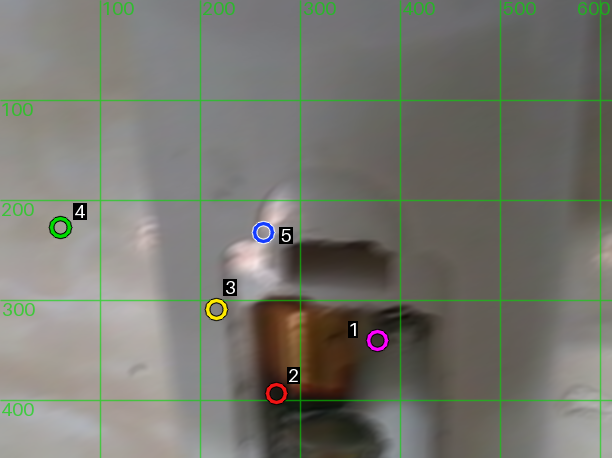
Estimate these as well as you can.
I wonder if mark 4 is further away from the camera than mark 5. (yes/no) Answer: yes
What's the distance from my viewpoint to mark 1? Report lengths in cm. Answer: 9.8
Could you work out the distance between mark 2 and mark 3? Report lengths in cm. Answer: 1.3
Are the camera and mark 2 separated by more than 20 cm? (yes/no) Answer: no
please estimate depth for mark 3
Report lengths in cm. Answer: 10.2
